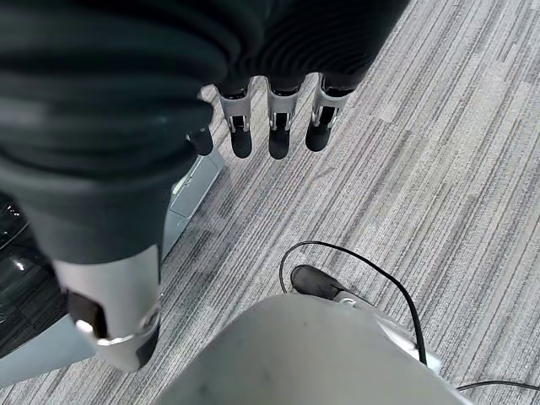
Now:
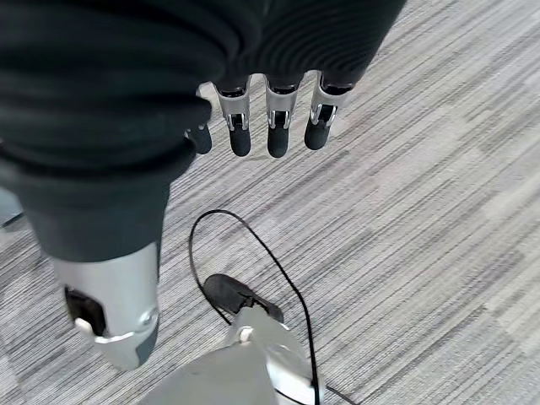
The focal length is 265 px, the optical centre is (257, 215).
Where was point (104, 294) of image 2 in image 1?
on the gripper
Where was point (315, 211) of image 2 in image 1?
[410, 199]
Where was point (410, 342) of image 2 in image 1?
out of view
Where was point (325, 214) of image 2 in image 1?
[420, 199]
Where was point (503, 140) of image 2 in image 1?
out of view
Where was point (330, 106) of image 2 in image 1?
on the gripper
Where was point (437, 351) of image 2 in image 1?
out of view
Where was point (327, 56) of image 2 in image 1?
on the gripper
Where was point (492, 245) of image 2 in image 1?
out of view
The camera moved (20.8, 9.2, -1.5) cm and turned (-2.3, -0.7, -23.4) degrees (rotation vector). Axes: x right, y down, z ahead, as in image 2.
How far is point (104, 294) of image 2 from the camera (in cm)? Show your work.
Match in image 1: it moves with the camera, so can't triangulate
Depth ≈ 6.6 cm
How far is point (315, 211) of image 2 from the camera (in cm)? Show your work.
Match in image 1: (410, 199)
Lens distortion: small
Without the rotation = (410, 199) rotated by (2.3, 0.7, 23.4) degrees = (410, 252)
Shift in x = 410 - 315 = 95 px
Pixels from centre = 410 - 257 = 153 px
Depth = (focal length * move right - pixels from centre * move ahead) / shift = (265 * 20.8 - 153 * (-1.5)) / 95 = (5512 - (-229.5)) / 95 = 5741.5 / 95 = 60.4 cm
